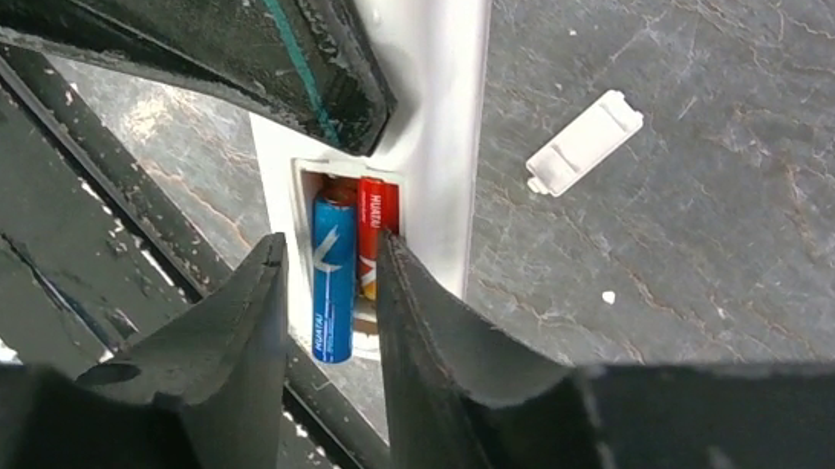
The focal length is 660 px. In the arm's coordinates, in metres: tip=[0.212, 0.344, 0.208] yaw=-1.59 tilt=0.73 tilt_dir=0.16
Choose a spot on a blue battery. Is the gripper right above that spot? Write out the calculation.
Blue battery: pixel (334, 257)
Where the gripper would land: (331, 247)
Offset right in the picture ~ 0.000 m
Offset up in the picture ~ -0.002 m
Picture right, in the arm's axes = (cos(yaw), sin(yaw)) = (cos(-1.59), sin(-1.59)) = (-0.019, -1.000)
Picture up, in the arm's axes = (-sin(yaw), cos(yaw)) = (1.000, -0.019)
Move = offset right * picture right + offset up * picture up = 0.000 * (-0.019, -1.000) + (-0.002) * (1.000, -0.019) = (-0.002, 0.000) m
Target = tip + move = (0.212, 0.344) + (-0.002, 0.000) = (0.210, 0.344) m
Length of the move = sqrt((-0.002)**2 + 0.000**2) = 0.002 m
Lined up (within 0.02 m)? 0.002 < 0.02, so yes
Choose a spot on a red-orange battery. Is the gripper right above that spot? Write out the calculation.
Red-orange battery: pixel (380, 193)
Where the gripper would land: (331, 247)
Offset right in the picture ~ 0.012 m
Offset up in the picture ~ 0.014 m
Picture right, in the arm's axes = (cos(yaw), sin(yaw)) = (cos(-1.59), sin(-1.59)) = (-0.019, -1.000)
Picture up, in the arm's axes = (-sin(yaw), cos(yaw)) = (1.000, -0.019)
Move = offset right * picture right + offset up * picture up = 0.012 * (-0.019, -1.000) + 0.014 * (1.000, -0.019) = (0.014, -0.012) m
Target = tip + move = (0.212, 0.344) + (0.014, -0.012) = (0.226, 0.332) m
Length of the move = sqrt(0.014**2 + (-0.012)**2) = 0.018 m
Lined up (within 0.02 m)? 0.018 < 0.02, so yes
